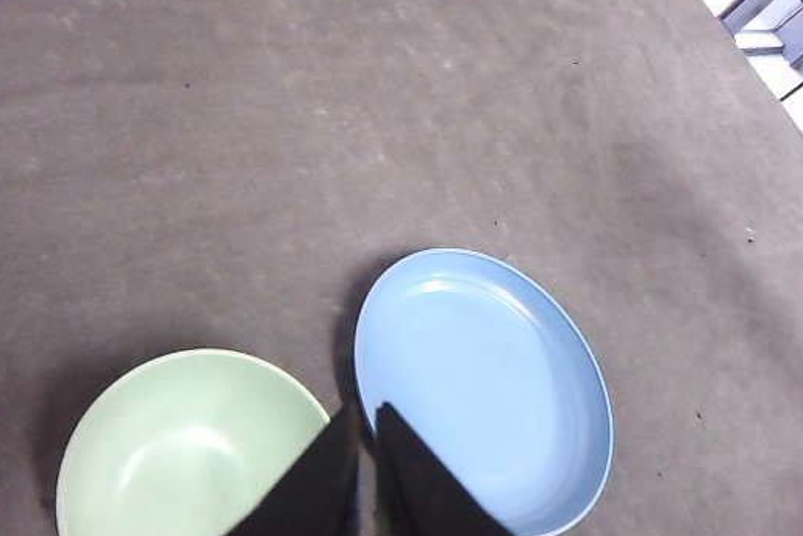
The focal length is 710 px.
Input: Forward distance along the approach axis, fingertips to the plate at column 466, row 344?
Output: 34.5 centimetres ahead.
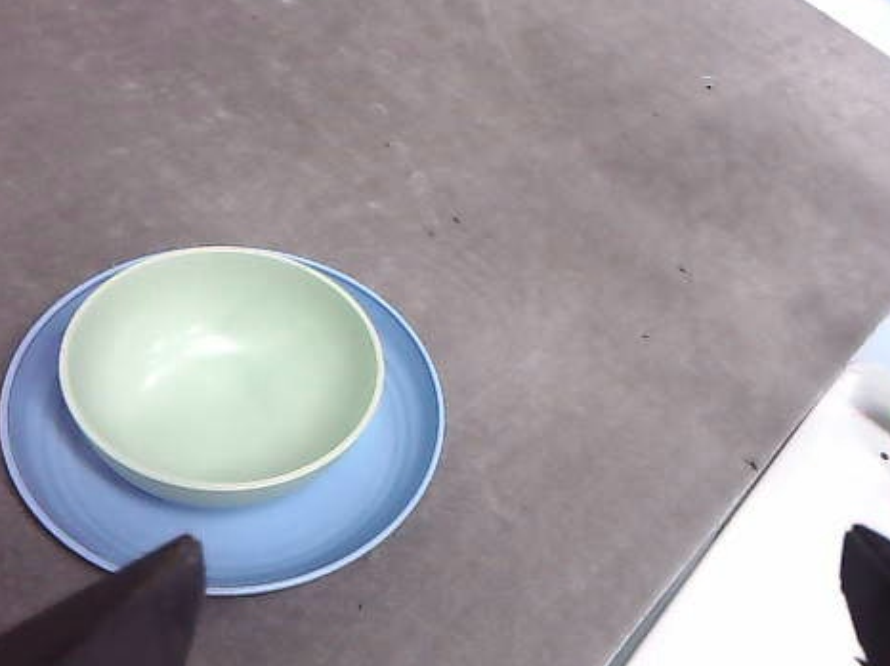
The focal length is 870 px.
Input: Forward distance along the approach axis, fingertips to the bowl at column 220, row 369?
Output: 30.9 centimetres ahead.
